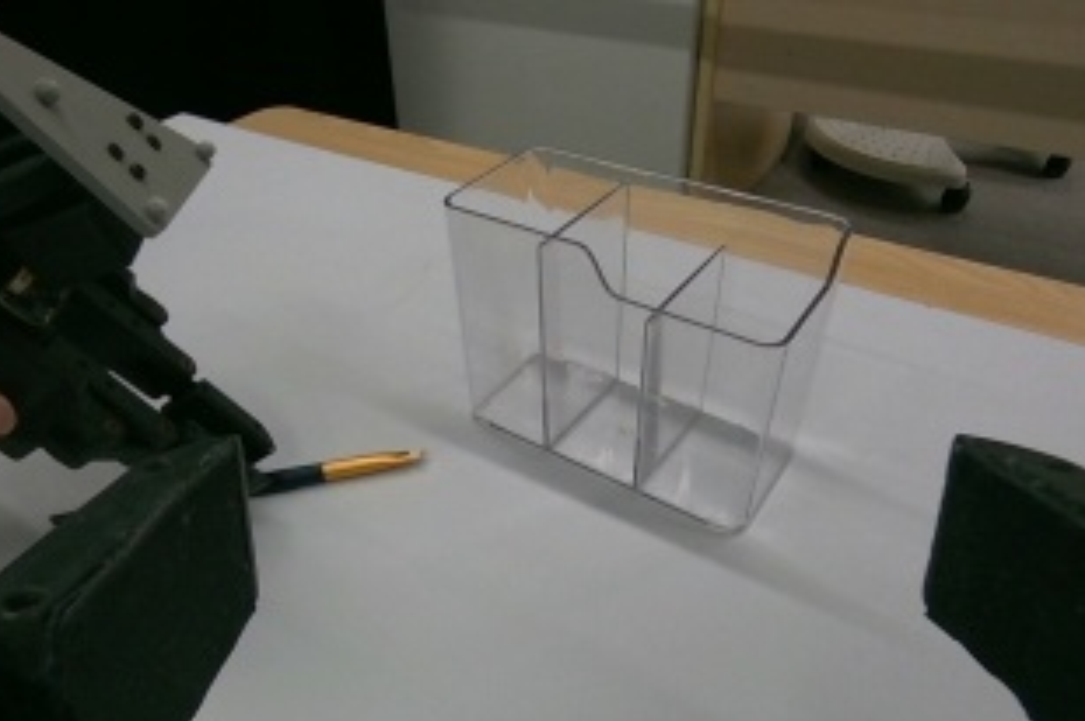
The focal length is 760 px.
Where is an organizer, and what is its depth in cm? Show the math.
Location: (649, 281)
Edges: (582, 464), (658, 176)
Apparent span = sqrt((658 - 582)^2 + (464 - 176)^2) = 298 px
Physical span ≈ 11.1 cm
Depth = focal length * physical span / apparent span = 760 * 11.1 / 298 = 28.3 cm
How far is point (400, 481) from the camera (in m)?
0.305
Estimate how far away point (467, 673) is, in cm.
23.9
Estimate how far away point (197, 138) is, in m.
0.612
